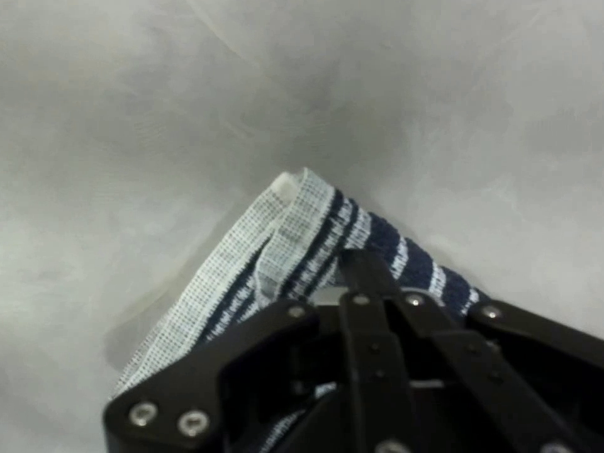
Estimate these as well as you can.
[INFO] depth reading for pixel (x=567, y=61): 0.194 metres
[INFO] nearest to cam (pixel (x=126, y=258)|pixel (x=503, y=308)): pixel (x=503, y=308)
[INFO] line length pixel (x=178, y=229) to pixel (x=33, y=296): 0.066 metres
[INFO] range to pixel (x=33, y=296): 0.184 metres
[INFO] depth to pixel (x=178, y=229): 0.186 metres
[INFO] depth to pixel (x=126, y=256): 0.186 metres
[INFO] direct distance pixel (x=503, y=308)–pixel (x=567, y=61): 0.127 metres
